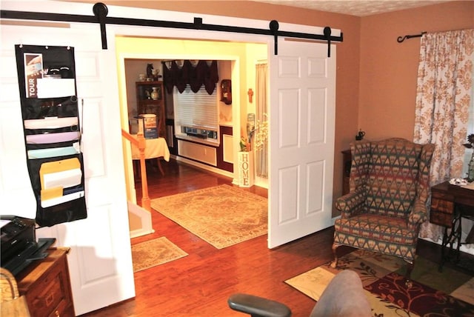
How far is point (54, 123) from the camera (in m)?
2.438
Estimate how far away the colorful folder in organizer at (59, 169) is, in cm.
248.8
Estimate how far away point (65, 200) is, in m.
2.521
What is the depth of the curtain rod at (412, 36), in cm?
392.2
